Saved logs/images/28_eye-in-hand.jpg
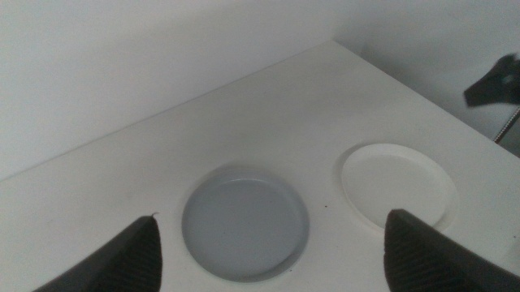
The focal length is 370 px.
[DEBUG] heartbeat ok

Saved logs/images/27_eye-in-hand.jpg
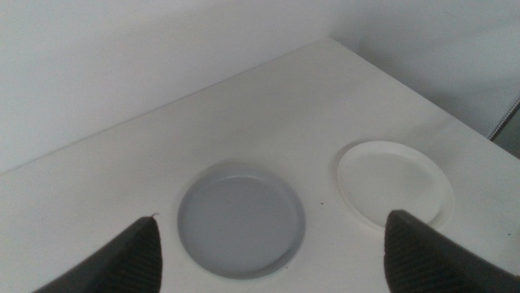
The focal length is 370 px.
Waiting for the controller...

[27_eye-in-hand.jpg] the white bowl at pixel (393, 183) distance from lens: 0.617 m
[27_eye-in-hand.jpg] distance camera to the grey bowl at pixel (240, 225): 0.549 m
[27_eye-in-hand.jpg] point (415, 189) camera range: 0.610 m
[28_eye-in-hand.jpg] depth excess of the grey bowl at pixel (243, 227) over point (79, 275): 0.468 m
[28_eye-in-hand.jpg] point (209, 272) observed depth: 0.489 m
